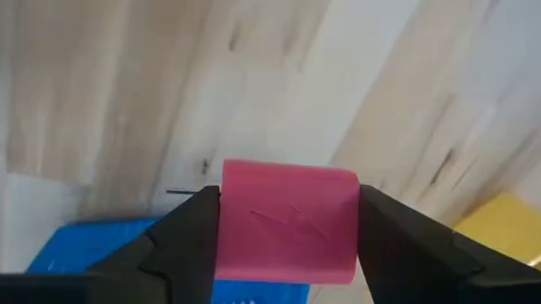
Check whether the spot at pixel 481,75 lies at a greater depth than the spot at pixel 506,172.
no
Determine whether the spot at pixel 399,270 or the spot at pixel 398,31 is closer to the camera.
The spot at pixel 399,270 is closer.
distance camera the spot at pixel 315,94
No need to be exact.
201 millimetres.
Guess how far the spot at pixel 272,24 is from the lens. No need to be exact.
Around 175 millimetres.
